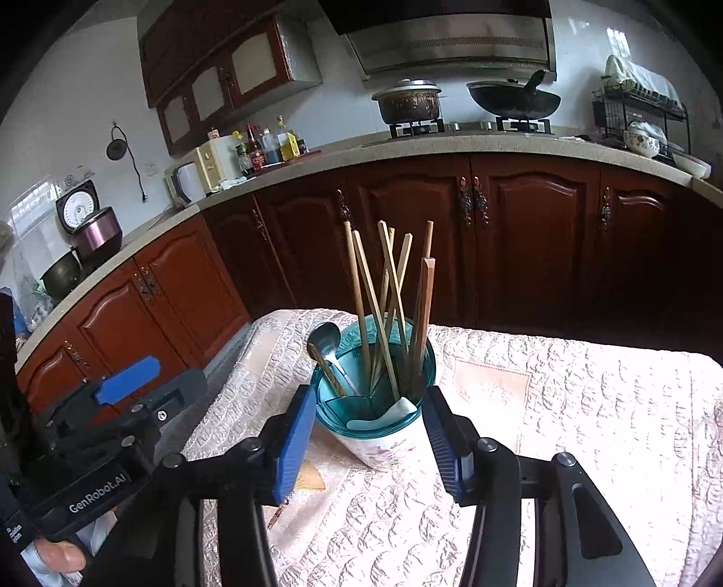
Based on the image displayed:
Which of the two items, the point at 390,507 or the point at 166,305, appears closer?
the point at 390,507

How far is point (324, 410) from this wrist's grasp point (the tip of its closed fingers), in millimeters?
137

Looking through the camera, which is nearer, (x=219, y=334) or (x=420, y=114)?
(x=420, y=114)

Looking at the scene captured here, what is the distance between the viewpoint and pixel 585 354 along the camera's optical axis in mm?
273

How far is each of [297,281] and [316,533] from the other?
1075 millimetres

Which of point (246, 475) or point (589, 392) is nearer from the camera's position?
point (246, 475)

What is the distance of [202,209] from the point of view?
1.103m

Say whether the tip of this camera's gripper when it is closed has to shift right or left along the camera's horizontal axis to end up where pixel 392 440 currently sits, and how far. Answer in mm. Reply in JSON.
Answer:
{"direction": "right", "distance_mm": 21}

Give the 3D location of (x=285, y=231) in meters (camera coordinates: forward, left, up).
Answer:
(1.042, 0.322, 0.347)

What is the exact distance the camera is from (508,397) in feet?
0.999

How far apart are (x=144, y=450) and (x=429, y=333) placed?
13.85 inches

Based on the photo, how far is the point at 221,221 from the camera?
3.676 ft

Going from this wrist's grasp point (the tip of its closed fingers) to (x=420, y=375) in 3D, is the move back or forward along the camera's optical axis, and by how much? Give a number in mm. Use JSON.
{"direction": "forward", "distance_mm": 125}

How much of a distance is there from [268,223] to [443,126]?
0.795 meters

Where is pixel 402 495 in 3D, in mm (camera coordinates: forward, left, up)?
(259, -40, -193)

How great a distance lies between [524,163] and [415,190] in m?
0.340

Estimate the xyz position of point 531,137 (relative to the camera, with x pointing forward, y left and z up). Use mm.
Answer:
(514, -433, 474)

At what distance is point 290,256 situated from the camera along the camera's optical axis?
111.6cm

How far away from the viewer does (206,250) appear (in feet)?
3.890

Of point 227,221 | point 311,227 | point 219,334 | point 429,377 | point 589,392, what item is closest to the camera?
point 429,377

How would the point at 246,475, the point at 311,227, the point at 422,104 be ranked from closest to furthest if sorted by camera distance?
the point at 246,475 < the point at 422,104 < the point at 311,227

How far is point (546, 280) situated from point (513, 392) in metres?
0.658

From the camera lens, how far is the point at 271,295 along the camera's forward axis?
1.323 meters

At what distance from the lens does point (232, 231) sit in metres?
1.135

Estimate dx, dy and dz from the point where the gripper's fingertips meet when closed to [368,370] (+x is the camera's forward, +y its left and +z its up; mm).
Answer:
(173, -2, -21)

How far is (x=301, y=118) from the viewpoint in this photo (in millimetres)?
1205

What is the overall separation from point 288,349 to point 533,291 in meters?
0.797
